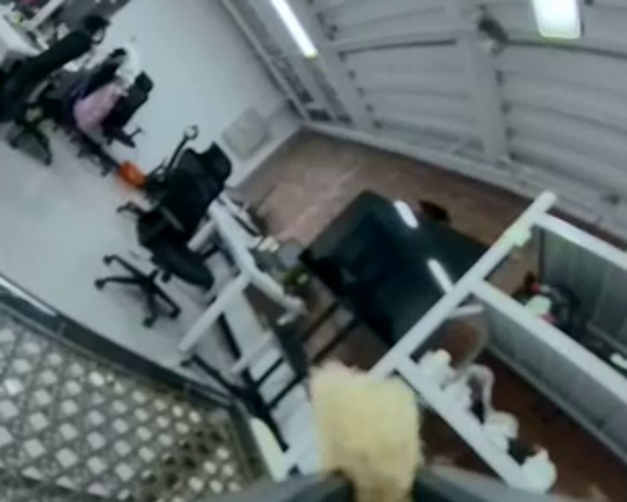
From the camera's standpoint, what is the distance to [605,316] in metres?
0.959

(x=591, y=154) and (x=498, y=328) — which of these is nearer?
(x=498, y=328)

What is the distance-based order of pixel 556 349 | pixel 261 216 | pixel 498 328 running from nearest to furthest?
pixel 556 349, pixel 498 328, pixel 261 216

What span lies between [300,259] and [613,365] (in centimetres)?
173.4

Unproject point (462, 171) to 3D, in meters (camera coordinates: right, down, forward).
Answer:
(1.143, -0.674, 2.279)

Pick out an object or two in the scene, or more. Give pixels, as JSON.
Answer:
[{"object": "sponge", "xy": [371, 498]}]

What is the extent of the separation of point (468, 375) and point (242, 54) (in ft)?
15.580

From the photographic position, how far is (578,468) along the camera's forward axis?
2.525 ft

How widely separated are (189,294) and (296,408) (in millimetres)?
1459

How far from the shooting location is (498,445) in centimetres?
68.3

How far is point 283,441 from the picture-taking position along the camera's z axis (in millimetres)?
1653

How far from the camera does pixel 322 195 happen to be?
319.3 centimetres

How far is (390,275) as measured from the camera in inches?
59.13

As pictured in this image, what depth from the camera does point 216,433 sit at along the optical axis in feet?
1.734

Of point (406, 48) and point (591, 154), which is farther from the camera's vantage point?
point (406, 48)

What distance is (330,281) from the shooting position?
1733 millimetres

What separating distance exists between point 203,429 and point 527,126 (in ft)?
8.164

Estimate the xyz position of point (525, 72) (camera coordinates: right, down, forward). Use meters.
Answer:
(1.245, -1.196, 1.583)
